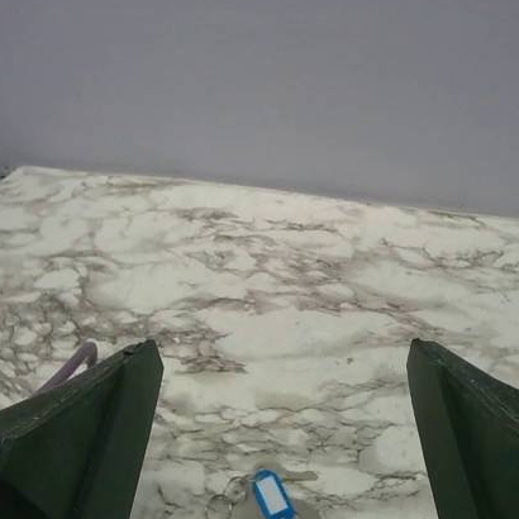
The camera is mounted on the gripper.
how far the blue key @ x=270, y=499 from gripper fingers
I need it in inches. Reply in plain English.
The blue key @ x=270, y=499 is 11 inches away.

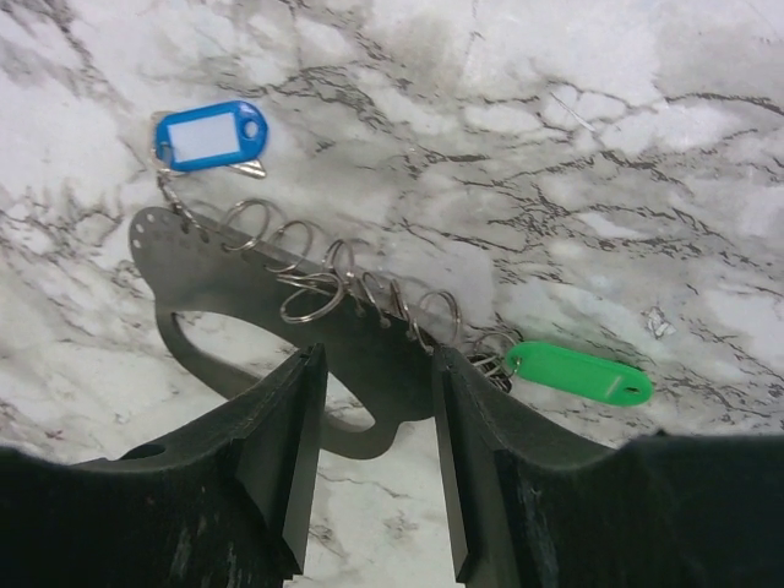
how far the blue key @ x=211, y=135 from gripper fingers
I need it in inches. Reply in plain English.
The blue key @ x=211, y=135 is 4 inches away.

